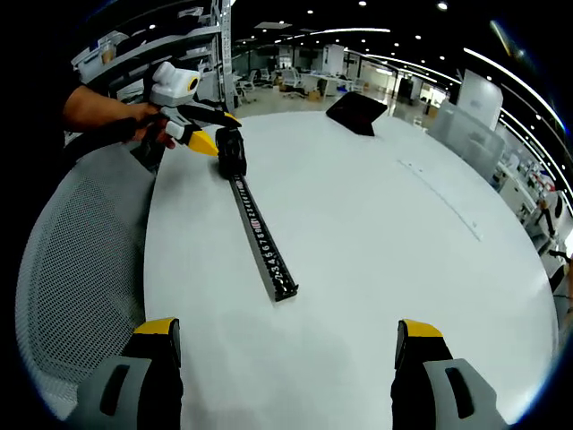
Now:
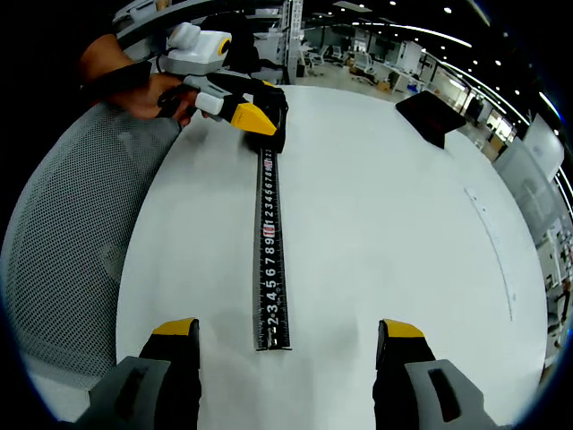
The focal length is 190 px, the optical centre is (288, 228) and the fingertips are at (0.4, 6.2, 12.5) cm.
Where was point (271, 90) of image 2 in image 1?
[228, 128]
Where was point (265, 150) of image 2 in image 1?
[234, 176]
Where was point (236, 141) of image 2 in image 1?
[208, 173]
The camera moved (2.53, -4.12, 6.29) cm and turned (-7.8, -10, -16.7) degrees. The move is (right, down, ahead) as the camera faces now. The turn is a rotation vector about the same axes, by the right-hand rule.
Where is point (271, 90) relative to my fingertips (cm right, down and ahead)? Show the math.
In image 1: (228, 128)
Lens distortion: too large to triangulate
Depth ≈ 20.9 cm
Right of the camera ≈ -2.3 cm
Down from the camera ≈ -18.8 cm
Offset = (right, down, depth) − fingertips = (-2.3, -18.8, 20.9) − (0.4, 6.2, 12.5) = (-2.7, -25.0, 8.4) cm
If I closed now, would that point be between the fingertips? no
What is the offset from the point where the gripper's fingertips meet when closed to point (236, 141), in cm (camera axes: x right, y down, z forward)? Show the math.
In image 1: (208, 173)
Lens distortion: too large to triangulate
Depth ≈ 26.4 cm
Right of the camera ≈ -8.1 cm
Down from the camera ≈ -13.4 cm
Offset = (right, down, depth) − fingertips = (-8.1, -13.4, 26.4) − (0.4, 6.2, 12.5) = (-8.5, -19.6, 13.9) cm
If I closed now, would that point be between the fingertips? no
